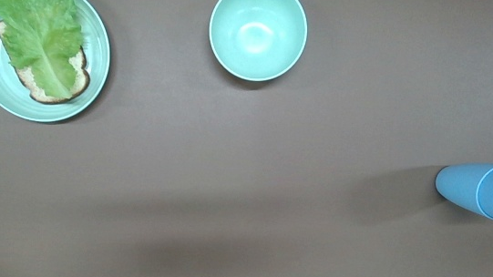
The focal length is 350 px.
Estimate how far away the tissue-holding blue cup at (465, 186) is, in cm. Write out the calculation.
Physical span ≈ 6.6 cm
Edges: (465, 164), (465, 208)
Apparent span = 208 - 164 = 44 px
Depth = focal length × physical span / apparent span = 350 × 6.6 / 44 = 52.5 cm
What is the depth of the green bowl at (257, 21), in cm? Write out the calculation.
Physical span ≈ 13.4 cm
Edges: (210, 30), (306, 30)
Apparent span = 306 - 210 = 96 px
Depth = focal length × physical span / apparent span = 350 × 13.4 / 96 = 48.9 cm
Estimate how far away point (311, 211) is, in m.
0.574
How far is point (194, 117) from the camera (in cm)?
54.9
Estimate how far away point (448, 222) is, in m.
0.582
